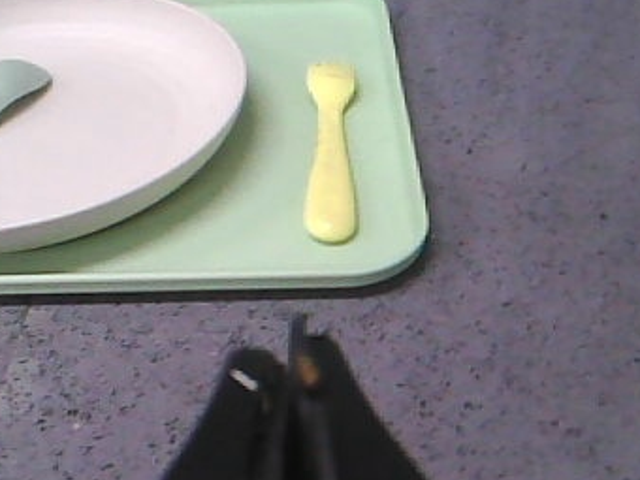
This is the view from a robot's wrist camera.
Question: So which is further, the surface at <270, 471> or the pale-yellow fork near <328, 153>?
A. the pale-yellow fork near <328, 153>
B. the surface at <270, 471>
Answer: A.

Question: In this picture, how far from the camera is the surface at <140, 44>?
A. 20.3 centimetres
B. 50.5 centimetres
C. 12.9 centimetres
D. 32.0 centimetres
Answer: B.

Question: Estimate the camera's range to the surface at <339, 251>.
A. 38.3 centimetres
B. 13.4 centimetres
C. 22.7 centimetres
D. 8.0 centimetres
Answer: A.

Question: What is the true 3D distance from the surface at <2, 80> to the pale-yellow fork near <328, 153>?
A. 8.2 centimetres
B. 1.8 centimetres
C. 3.8 centimetres
D. 17.6 centimetres
Answer: D.

Question: How far is the surface at <76, 322> located from the surface at <270, 471>?
A. 57.4 centimetres
B. 28.6 centimetres
C. 14.2 centimetres
Answer: B.

